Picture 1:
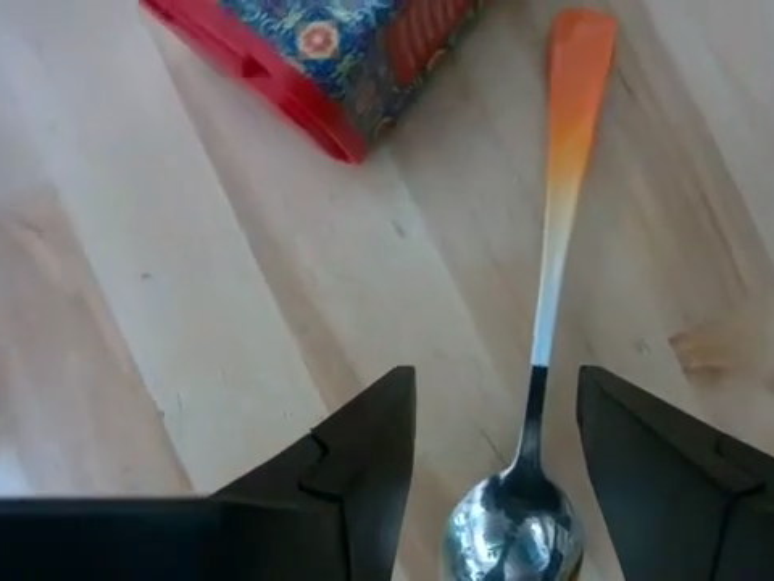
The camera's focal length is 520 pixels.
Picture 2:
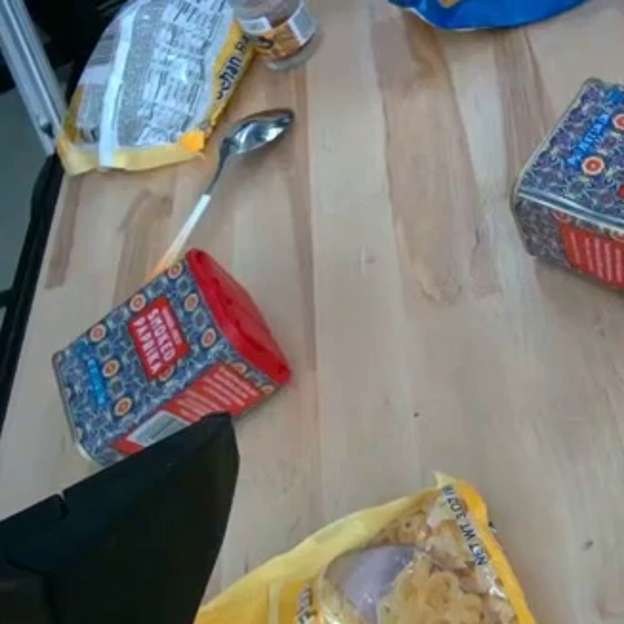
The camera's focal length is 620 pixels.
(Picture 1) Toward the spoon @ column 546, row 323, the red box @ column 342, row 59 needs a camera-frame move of 4 centimeters to the right, 5 centimeters down and 3 centimeters forward.
